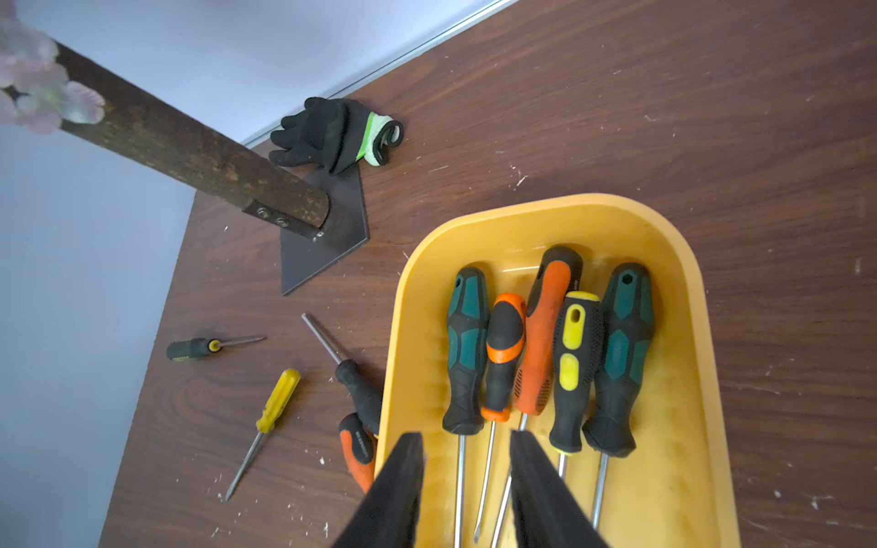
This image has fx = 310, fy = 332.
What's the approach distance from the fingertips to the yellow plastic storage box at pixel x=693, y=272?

About 5.8cm.

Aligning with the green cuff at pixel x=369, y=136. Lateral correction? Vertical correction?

Left: 9.8cm and up: 6.4cm.

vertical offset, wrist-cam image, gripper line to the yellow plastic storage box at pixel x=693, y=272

Up: 3.0cm.

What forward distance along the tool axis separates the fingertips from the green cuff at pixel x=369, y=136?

About 32.0cm.

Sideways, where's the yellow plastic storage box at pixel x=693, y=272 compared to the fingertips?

Right: 10.3cm.

